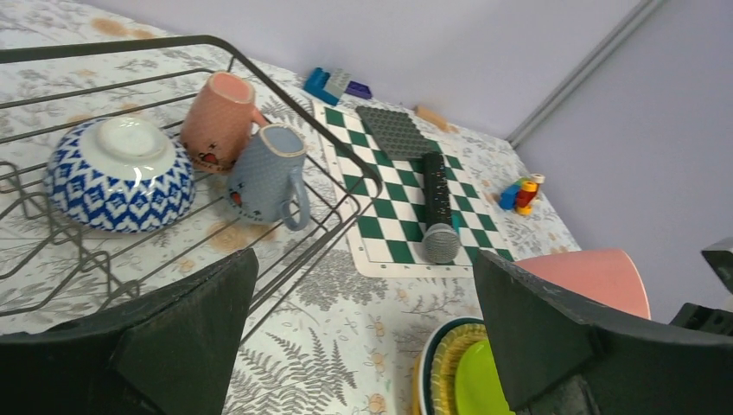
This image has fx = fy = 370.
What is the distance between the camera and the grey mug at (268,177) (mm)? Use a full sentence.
The grey mug at (268,177) appears at a camera distance of 341 millimeters.

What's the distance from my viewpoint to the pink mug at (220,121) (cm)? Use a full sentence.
Relative to the camera, the pink mug at (220,121) sits at a depth of 35.3 centimeters.

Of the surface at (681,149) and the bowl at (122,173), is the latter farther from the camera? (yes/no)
No.

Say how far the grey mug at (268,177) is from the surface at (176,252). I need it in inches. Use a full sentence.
The grey mug at (268,177) and the surface at (176,252) are 4.4 inches apart.

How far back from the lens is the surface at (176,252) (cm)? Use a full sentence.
The estimated depth of the surface at (176,252) from the camera is 34.5 centimeters.

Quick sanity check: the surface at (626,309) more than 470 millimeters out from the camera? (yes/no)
No.

